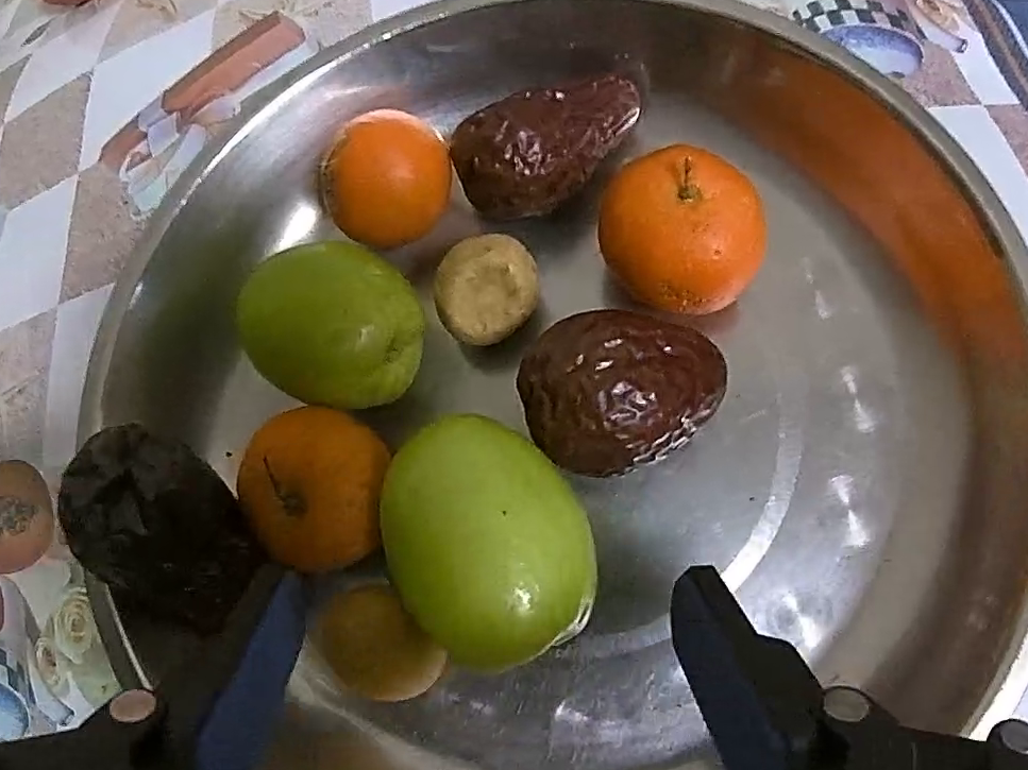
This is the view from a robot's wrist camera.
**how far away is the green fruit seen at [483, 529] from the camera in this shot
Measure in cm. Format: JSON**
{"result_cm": 11.3}

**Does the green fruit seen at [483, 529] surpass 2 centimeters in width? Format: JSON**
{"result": true}

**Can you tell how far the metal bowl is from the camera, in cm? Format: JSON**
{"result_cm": 13.5}

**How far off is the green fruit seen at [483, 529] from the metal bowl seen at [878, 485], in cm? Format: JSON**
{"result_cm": 9.7}

